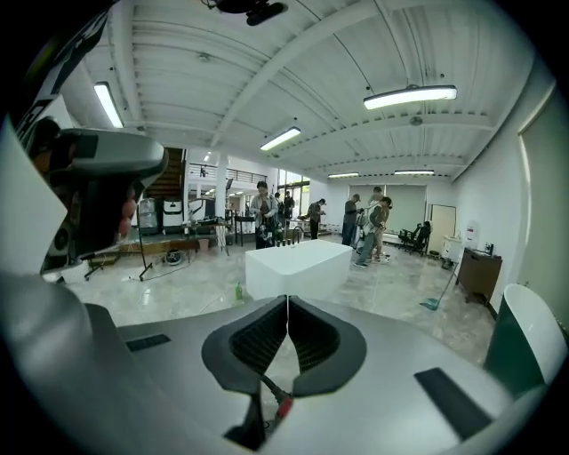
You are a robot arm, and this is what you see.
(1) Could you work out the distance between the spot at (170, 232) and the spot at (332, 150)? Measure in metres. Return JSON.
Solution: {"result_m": 5.33}
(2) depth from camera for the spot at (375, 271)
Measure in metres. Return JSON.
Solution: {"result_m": 2.44}
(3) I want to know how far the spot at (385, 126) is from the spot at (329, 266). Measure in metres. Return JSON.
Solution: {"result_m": 2.61}
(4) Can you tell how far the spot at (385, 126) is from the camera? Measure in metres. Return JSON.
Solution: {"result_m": 1.73}
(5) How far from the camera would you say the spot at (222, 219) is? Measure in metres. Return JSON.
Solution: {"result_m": 2.91}
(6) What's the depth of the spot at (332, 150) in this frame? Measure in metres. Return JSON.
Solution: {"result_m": 3.43}
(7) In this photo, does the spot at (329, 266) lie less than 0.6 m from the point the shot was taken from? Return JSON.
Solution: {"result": false}
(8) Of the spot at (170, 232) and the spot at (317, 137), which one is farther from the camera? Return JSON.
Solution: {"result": "spot at (170, 232)"}
